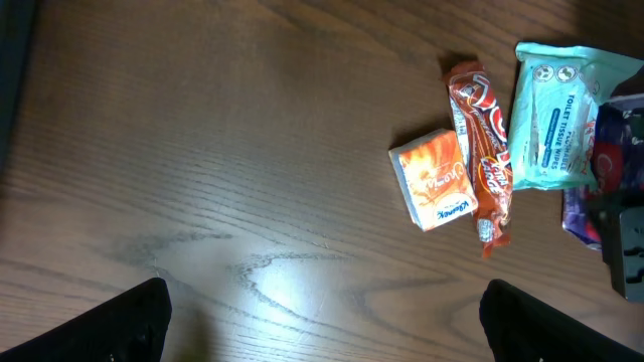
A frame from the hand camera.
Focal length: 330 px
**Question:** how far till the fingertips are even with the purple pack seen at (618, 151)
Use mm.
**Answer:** Around 163 millimetres forward.

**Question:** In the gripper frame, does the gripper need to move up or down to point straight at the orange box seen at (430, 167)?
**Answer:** The gripper should go down.

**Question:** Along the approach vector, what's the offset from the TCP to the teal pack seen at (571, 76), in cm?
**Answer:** Looks like 18.9 centimetres.

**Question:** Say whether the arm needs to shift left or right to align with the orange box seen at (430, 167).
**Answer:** My answer: right.

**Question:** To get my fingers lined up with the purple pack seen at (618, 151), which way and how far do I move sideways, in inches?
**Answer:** Estimate: 8.9 inches to the right.

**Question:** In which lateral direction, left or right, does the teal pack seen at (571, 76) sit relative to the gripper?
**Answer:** The answer is right.

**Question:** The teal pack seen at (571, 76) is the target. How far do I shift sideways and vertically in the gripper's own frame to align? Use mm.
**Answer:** Go 190 millimetres to the right and 35 millimetres up.

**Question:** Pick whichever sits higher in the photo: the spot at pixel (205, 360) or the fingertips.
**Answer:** In the photo, the fingertips appear higher than the spot at pixel (205, 360).

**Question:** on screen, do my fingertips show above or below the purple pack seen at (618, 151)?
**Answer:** The fingertips appear below the purple pack seen at (618, 151) in the image.

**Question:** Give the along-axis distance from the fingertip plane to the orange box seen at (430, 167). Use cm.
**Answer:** Close to 16.8 centimetres.

